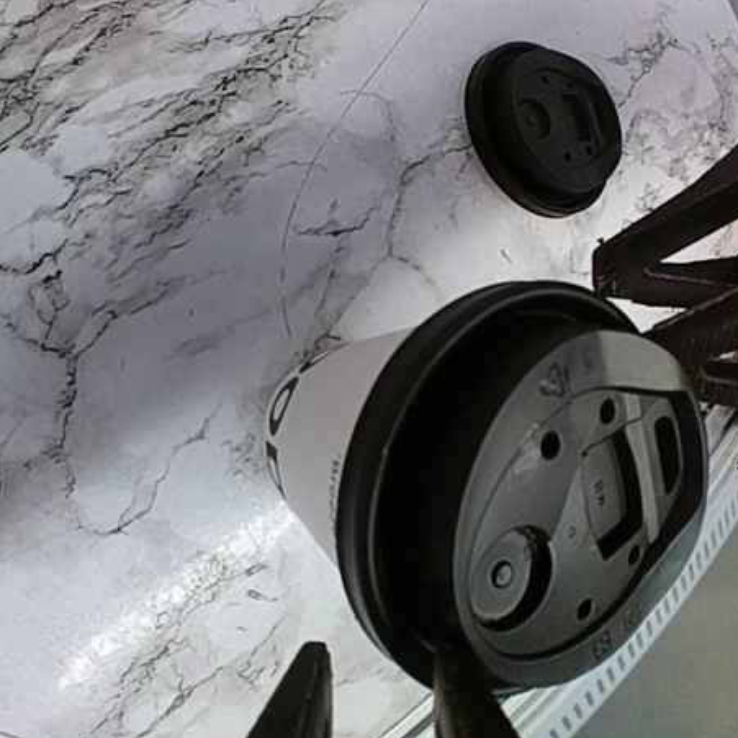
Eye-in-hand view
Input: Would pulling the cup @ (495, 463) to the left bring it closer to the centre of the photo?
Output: yes
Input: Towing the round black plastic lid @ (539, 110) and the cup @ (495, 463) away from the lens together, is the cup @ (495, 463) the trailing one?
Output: yes
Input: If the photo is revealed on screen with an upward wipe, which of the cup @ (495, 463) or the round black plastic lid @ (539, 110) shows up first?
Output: the cup
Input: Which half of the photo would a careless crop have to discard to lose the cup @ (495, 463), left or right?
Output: right
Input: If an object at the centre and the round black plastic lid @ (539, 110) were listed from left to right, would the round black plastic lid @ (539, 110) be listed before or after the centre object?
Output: after
